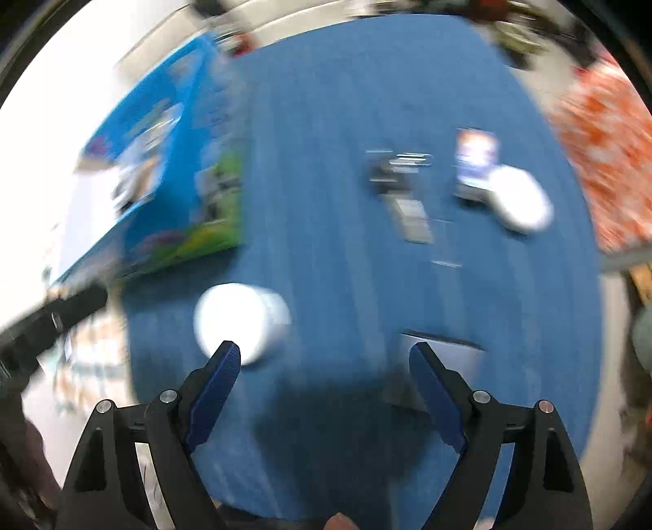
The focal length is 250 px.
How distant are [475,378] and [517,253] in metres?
0.103

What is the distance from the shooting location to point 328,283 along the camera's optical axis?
19.7cm

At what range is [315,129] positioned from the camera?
0.712 feet

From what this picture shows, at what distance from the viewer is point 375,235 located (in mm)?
191

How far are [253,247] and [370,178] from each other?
11.9 cm

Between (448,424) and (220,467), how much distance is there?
27.5cm

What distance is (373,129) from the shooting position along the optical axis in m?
0.200

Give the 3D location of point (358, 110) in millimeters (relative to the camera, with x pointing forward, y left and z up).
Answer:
(206, -34, 164)

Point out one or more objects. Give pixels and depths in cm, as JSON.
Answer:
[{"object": "grey flat box", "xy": [460, 360], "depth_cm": 15.5}, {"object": "printed card", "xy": [475, 157], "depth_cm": 16.4}, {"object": "white oval case", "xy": [520, 200], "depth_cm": 14.1}]

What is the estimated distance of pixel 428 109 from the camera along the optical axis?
0.609 ft

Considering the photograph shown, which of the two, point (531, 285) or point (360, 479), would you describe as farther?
point (360, 479)

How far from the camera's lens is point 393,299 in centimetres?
18.1

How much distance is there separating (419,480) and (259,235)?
267 millimetres

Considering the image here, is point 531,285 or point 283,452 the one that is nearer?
point 531,285

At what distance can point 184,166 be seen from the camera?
0.137m

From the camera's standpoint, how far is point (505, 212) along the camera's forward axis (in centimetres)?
15.3

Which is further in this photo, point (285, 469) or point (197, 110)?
point (285, 469)

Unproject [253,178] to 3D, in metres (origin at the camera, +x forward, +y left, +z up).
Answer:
(0.230, 0.070, 0.099)
